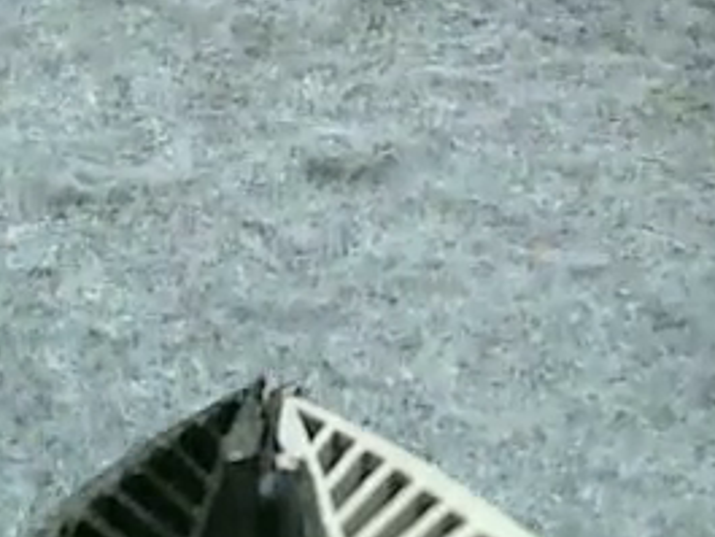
Depth of the point at (613, 257) from the viewer (cm)? A rough figure will do. about 18 centimeters
How far does the point at (484, 487) lie from the point of view of this shot (cm)? A rough figure will do. about 17 centimeters
what depth is the point at (546, 228) at
I need it in cm. A rough figure will do. about 18 centimeters
What's the distance from my viewpoint to the point at (681, 31) (cm)? A rough figure will do. about 19 centimeters
Say the depth of the point at (190, 373). I need it in cm. A rough figure will do. about 18 centimeters
Using depth, how far is the point at (681, 31) from the point at (190, 373) (cm)? A rough figure will do. about 9 centimeters
The point at (546, 228) to the point at (416, 252), how far (cm)? A rough figure will do. about 2 centimeters
